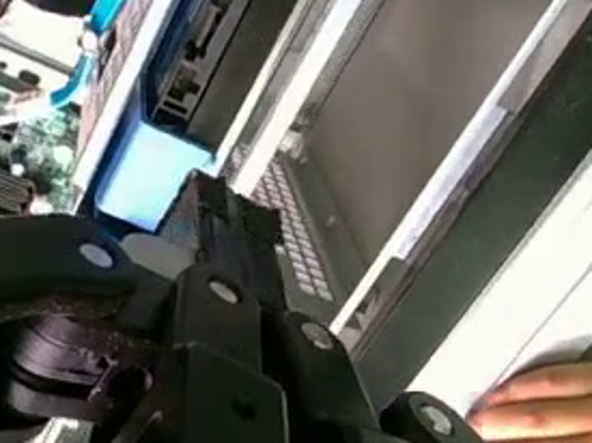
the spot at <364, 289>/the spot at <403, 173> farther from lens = The spot at <403, 173>
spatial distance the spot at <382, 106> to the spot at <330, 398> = 0.218 m
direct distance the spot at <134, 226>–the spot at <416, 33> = 0.142 m
